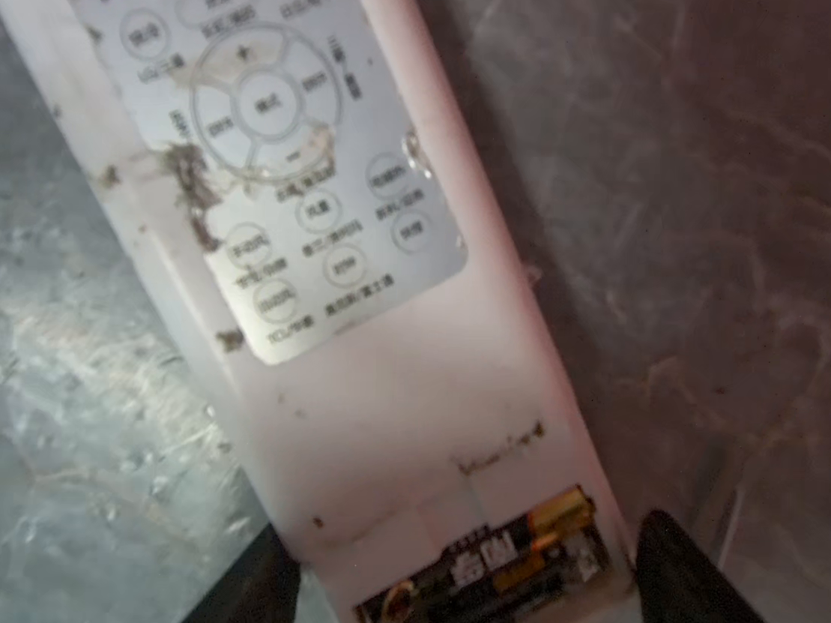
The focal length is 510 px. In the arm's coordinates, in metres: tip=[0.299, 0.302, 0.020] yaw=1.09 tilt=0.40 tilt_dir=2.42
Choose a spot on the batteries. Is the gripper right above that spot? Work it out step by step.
Batteries: pixel (490, 569)
Where the gripper would land: (454, 547)
Offset right in the picture ≈ 0.006 m
Offset up in the picture ≈ 0.002 m
Picture right, in the arm's axes = (cos(yaw), sin(yaw)) = (cos(1.09), sin(1.09)) = (0.462, 0.887)
Picture up, in the arm's axes = (-sin(yaw), cos(yaw)) = (-0.887, 0.462)
Move = offset right × picture right + offset up × picture up = 0.006 × (0.462, 0.887) + 0.002 × (-0.887, 0.462) = (0.001, 0.006) m
Goal = tip + move = (0.299, 0.302) + (0.001, 0.006) = (0.300, 0.308) m
Distance to move = √(0.001² + 0.006²) = 0.006 m
Lined up (within 0.02 m)? 0.006 < 0.02, so yes
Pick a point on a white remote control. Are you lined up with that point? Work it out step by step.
White remote control: pixel (295, 133)
Where the gripper would land: (454, 547)
Offset right in the picture ≈ -0.024 m
Offset up in the picture ≈ 0.069 m
Picture right, in the arm's axes = (cos(yaw), sin(yaw)) = (cos(1.09), sin(1.09)) = (0.462, 0.887)
Picture up, in the arm's axes = (-sin(yaw), cos(yaw)) = (-0.887, 0.462)
Move = offset right × picture right + offset up × picture up = -0.024 × (0.462, 0.887) + 0.069 × (-0.887, 0.462) = (-0.072, 0.011) m
Goal = tip + move = (0.299, 0.302) + (-0.072, 0.011) = (0.227, 0.313) m
Distance to move = √((-0.072)² + 0.011²) = 0.073 m
Lined up (within 0.02 m)? 0.073 ≥ 0.02, so no
